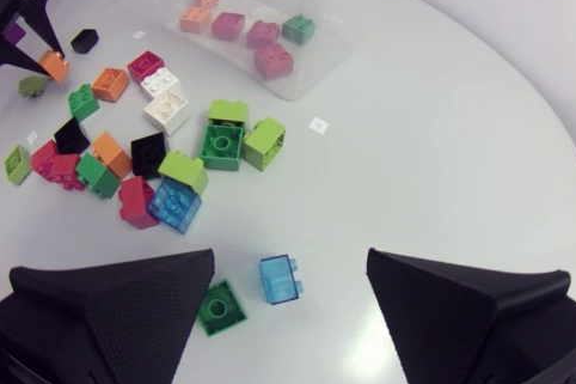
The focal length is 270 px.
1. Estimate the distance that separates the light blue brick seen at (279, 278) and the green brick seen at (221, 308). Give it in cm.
Approximately 4.8cm
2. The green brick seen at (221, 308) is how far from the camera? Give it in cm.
Approximately 17.3cm
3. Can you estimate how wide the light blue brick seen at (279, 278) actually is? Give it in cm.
Approximately 2.3cm
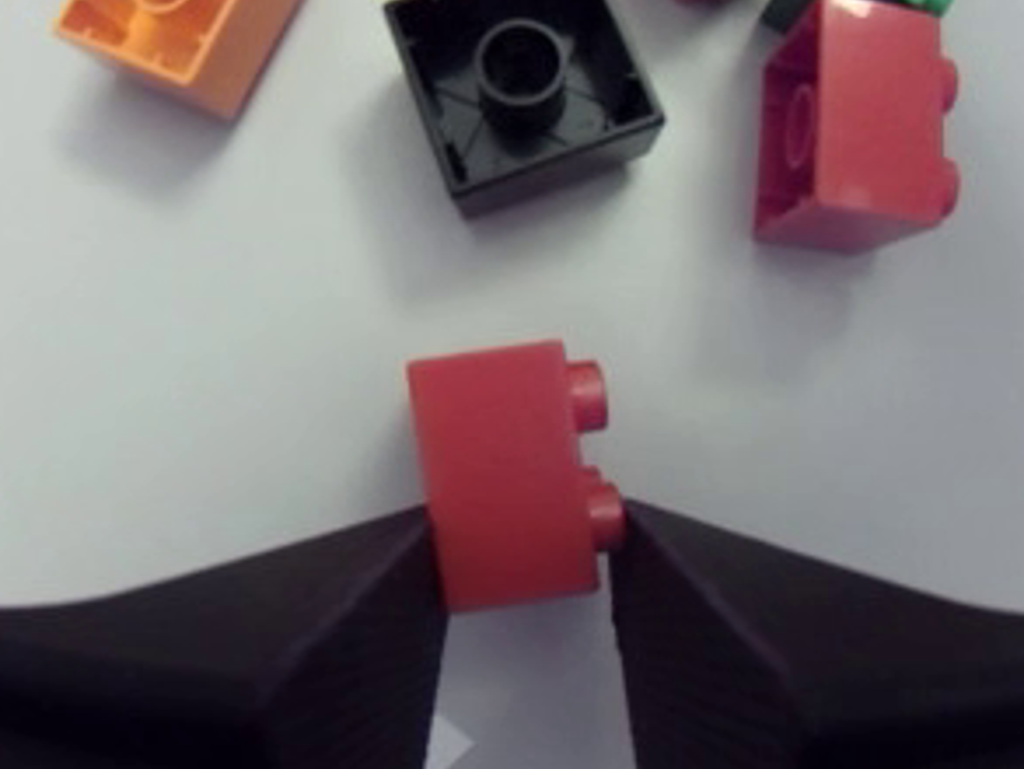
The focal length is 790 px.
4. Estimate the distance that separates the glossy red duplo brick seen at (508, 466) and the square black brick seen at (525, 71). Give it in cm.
Approximately 6.0cm
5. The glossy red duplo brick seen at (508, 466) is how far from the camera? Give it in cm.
Approximately 9.2cm
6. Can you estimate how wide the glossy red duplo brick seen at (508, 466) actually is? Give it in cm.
Approximately 1.9cm
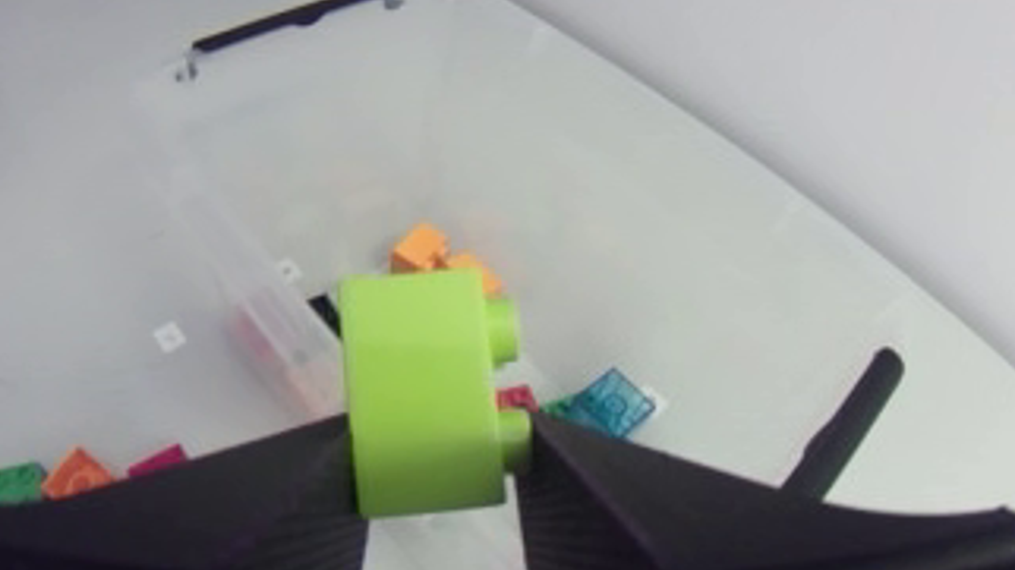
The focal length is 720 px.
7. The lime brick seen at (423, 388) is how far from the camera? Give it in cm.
Approximately 9.2cm
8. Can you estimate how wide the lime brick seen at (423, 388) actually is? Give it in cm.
Approximately 1.9cm
